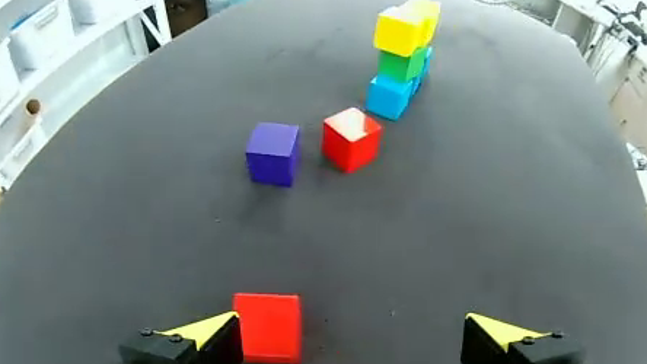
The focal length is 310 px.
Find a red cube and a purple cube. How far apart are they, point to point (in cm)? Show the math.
Red cube: at (351, 133), depth ≈ 20.4 cm
Purple cube: at (273, 141), depth ≈ 19.2 cm
Gap in the image plane ≈ 5.2 cm
Depth gap = 20.4 - 19.2 = 1.2 cm
Total distance = √(gap in the image plane² + depth gap²) = √(5.2² + 1.2²) = 5.3 cm
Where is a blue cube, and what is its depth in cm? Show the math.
Location: (386, 101)
Opposite edges: (368, 96), (409, 100)
Apparent size = √((409 - 368)² + (100 - 96)²) = 41 px
Physical size ≈ 3.5 cm
Distance from the camera = focal length · physical size / apparent size = 310 · 3.5 / 41 = 26.5 cm
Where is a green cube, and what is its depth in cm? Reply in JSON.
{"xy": [402, 69], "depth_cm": 23.5}
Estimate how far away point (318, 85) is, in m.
0.28
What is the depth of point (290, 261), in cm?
17.7
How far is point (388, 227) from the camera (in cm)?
19.8
